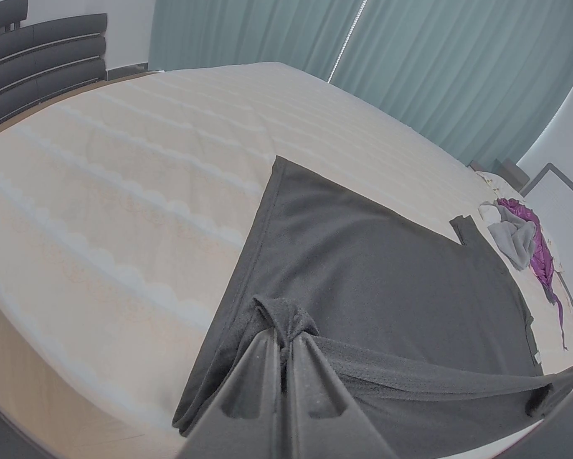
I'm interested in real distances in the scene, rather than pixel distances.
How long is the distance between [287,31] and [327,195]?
64.36 inches

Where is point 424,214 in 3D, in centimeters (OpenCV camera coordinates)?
(26.9, -2.8, 37.9)

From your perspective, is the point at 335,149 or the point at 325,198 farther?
the point at 335,149

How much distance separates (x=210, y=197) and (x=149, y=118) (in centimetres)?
20.5

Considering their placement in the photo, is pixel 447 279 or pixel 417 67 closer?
pixel 447 279

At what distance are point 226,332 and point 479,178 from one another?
163.9 cm

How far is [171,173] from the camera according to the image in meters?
0.218

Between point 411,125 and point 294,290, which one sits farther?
point 411,125

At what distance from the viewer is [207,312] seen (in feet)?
0.475

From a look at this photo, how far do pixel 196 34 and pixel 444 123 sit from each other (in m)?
2.118

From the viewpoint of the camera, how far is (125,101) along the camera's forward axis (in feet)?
0.948

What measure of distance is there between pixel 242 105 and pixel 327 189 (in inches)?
11.53

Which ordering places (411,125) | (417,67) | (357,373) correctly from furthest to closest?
(411,125) → (417,67) → (357,373)

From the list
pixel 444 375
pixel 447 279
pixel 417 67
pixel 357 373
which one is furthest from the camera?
pixel 417 67

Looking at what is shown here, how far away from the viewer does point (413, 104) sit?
1276 millimetres

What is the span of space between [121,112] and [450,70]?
72.58 inches

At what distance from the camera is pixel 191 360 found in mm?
121

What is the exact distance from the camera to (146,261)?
0.149 m

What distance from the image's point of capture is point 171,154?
23.9 centimetres

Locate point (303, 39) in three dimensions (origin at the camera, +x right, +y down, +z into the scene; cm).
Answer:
(12.5, -133.5, 120.1)

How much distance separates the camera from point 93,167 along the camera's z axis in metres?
0.181

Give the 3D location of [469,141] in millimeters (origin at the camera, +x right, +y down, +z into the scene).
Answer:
(1440, -682, 1300)

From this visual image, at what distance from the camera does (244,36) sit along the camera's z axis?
1.275 meters
